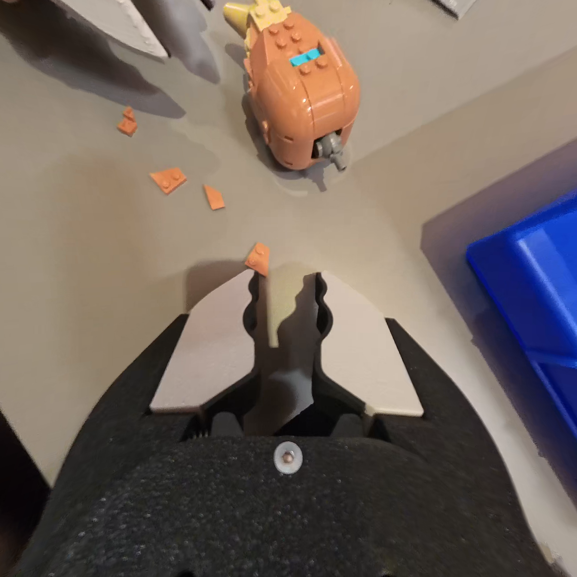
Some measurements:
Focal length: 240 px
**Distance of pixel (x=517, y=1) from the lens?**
16.8 centimeters.

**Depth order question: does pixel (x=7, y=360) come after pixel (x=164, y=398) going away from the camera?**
Yes.

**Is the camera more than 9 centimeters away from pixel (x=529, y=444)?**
Yes.

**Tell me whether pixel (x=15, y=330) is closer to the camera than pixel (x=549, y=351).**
No.

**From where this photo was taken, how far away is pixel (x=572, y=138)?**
16.3 centimeters.

